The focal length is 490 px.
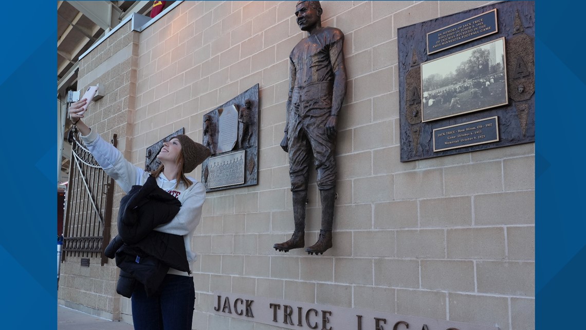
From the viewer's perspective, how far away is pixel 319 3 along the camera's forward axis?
12.9 ft

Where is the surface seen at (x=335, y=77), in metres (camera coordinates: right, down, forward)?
(0.31, -0.64, 3.63)

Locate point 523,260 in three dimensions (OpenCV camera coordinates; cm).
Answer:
(122, 50, 261)

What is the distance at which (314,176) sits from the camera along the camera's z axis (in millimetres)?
3826

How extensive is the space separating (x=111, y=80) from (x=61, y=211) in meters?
12.2

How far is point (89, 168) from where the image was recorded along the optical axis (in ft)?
24.7

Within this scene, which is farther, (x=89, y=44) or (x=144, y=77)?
(x=89, y=44)

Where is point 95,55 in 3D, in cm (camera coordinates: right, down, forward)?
(-323, -179, 809)

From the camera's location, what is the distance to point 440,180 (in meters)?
3.04

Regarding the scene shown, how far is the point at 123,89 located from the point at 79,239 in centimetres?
233

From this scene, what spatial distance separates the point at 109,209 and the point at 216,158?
254 centimetres

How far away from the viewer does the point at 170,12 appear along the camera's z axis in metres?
6.28

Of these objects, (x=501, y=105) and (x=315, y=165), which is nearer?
(x=501, y=105)

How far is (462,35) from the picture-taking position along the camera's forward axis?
302cm

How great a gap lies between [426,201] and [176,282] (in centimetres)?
170

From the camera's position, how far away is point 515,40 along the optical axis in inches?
109

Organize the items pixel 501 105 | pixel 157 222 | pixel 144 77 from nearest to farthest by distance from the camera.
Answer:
1. pixel 157 222
2. pixel 501 105
3. pixel 144 77

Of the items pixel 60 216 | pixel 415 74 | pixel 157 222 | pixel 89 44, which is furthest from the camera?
pixel 60 216

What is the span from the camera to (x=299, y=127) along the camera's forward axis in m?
3.72

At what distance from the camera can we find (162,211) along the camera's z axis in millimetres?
2004

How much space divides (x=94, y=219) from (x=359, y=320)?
4.97 meters

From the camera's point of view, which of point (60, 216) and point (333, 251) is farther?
point (60, 216)

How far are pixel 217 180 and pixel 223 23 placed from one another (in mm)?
1709
